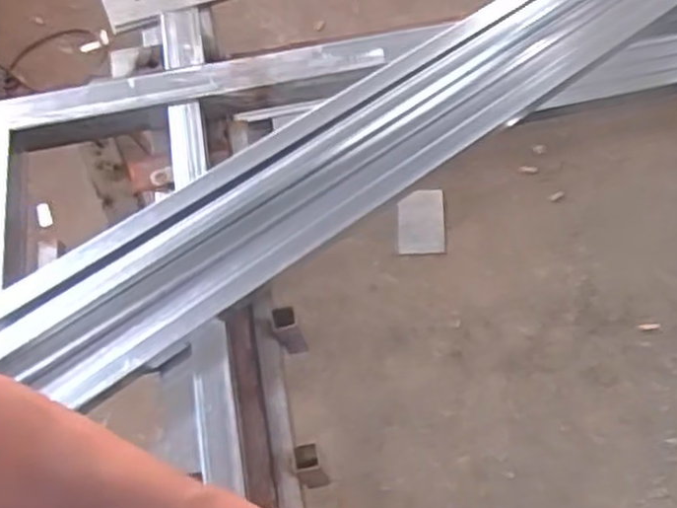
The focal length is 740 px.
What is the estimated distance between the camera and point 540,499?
1.42 metres

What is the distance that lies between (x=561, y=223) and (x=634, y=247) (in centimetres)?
17.3

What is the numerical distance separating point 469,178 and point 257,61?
1008 millimetres

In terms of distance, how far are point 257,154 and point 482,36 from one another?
0.838 feet

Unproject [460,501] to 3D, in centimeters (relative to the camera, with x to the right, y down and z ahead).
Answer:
(23.8, 47.3, 142.0)

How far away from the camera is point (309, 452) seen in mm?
619

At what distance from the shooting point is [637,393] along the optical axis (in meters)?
1.44

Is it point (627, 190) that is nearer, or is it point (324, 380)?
point (324, 380)

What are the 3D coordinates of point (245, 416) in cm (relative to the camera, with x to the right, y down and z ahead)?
(-7.6, 13.8, 64.8)

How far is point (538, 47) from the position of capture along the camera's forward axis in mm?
732

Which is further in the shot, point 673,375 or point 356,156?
point 673,375

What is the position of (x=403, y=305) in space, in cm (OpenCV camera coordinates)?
(14.3, 10.9, 159.0)

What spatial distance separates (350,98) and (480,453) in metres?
0.95

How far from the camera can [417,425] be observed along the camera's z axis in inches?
57.23

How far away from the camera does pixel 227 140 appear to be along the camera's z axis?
2.552 ft

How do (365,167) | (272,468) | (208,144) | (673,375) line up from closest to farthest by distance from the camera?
(272,468) → (365,167) → (208,144) → (673,375)

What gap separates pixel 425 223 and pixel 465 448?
1.675ft

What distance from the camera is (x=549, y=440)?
56.43 inches

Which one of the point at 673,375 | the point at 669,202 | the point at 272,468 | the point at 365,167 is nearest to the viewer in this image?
the point at 272,468

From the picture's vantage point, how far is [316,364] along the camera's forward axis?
4.959 feet

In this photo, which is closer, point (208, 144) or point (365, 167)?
point (365, 167)

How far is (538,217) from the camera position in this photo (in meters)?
1.67

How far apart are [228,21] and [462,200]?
894 mm
